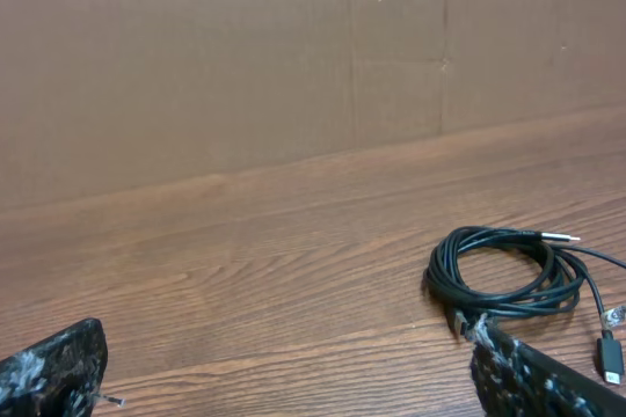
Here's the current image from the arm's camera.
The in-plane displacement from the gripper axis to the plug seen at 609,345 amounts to 21.2 centimeters right and 12.1 centimeters down.
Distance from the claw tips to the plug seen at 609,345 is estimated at 27.0 centimeters.
